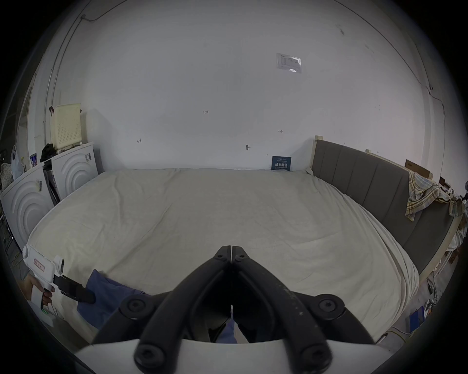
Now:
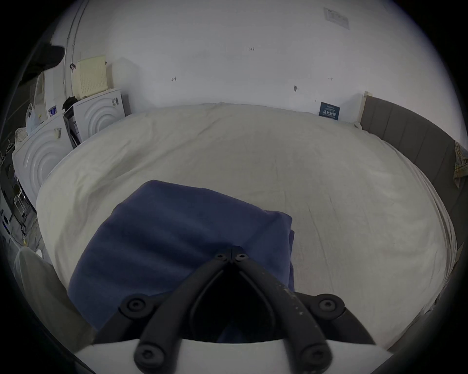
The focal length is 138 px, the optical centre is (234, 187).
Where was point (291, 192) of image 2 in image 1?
hidden
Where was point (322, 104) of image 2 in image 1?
[274, 157]
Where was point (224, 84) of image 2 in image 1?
[182, 149]
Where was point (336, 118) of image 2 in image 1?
[288, 169]
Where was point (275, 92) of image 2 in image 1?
[228, 153]
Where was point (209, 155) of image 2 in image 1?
[160, 255]
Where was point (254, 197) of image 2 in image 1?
hidden
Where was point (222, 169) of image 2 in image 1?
[168, 268]
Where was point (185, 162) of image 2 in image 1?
[146, 261]
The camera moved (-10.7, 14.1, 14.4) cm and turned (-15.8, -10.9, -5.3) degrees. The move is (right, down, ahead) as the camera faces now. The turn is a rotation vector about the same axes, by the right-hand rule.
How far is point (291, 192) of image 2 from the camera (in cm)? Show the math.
Same point in image 1: hidden, so can't triangulate
Estimated depth ≈ 19.5 cm
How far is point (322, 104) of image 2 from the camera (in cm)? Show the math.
Same point in image 1: (274, 157)
Lens distortion: too large to triangulate
Estimated depth ≈ 79.4 cm
